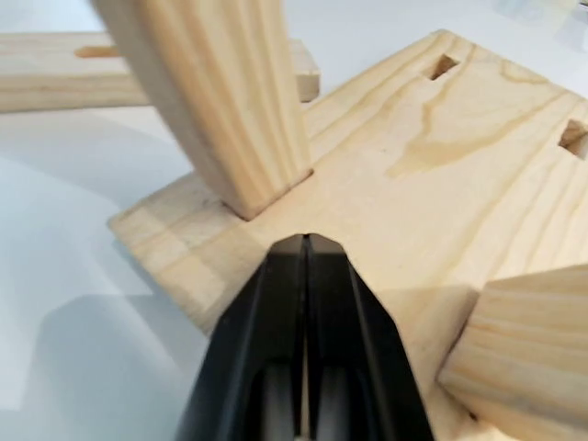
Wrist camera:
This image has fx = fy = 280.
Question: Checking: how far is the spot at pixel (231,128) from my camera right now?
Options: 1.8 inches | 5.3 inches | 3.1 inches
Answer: 3.1 inches

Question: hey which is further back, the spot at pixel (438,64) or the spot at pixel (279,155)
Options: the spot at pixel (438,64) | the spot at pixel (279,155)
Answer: the spot at pixel (438,64)

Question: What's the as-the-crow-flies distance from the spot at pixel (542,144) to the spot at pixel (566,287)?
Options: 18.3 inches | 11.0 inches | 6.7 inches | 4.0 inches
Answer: 4.0 inches

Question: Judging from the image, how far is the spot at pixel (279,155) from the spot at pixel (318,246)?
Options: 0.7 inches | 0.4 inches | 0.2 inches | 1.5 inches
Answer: 1.5 inches

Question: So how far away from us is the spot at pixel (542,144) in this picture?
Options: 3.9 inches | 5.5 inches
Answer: 5.5 inches

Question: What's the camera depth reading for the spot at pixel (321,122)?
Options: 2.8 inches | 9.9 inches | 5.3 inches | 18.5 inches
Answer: 5.3 inches

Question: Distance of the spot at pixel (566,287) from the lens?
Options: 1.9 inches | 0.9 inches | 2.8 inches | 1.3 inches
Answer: 2.8 inches

